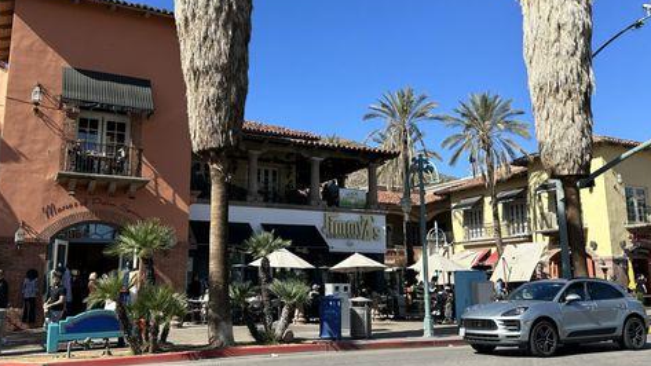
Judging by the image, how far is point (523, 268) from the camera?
2791 centimetres

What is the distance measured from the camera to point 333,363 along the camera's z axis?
11234mm

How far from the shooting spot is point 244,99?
46.2 feet

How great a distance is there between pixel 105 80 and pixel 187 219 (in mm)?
5571

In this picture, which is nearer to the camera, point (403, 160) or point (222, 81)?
point (222, 81)

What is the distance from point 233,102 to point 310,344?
5.78m

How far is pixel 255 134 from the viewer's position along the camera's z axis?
82.1ft

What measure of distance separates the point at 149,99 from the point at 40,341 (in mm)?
9097

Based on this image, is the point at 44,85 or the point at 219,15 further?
the point at 44,85

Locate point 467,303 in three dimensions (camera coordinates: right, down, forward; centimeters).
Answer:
(443, 376, 1949)

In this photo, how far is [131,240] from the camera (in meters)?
12.8

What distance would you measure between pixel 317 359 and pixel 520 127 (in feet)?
95.5

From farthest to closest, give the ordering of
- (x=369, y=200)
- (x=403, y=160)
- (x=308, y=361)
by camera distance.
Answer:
(x=403, y=160) → (x=369, y=200) → (x=308, y=361)

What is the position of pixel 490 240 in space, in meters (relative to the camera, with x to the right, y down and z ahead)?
(11.08, 3.83, 41.86)

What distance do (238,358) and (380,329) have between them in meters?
7.45

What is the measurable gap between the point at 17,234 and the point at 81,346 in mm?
7142

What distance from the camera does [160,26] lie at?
73.0 feet

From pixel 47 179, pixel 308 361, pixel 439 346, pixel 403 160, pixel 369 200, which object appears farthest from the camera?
pixel 403 160

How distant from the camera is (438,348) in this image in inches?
582

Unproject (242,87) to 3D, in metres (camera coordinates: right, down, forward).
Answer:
(-1.89, -2.19, 14.01)

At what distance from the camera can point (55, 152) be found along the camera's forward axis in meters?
20.1

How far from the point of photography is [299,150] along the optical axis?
26.3 meters
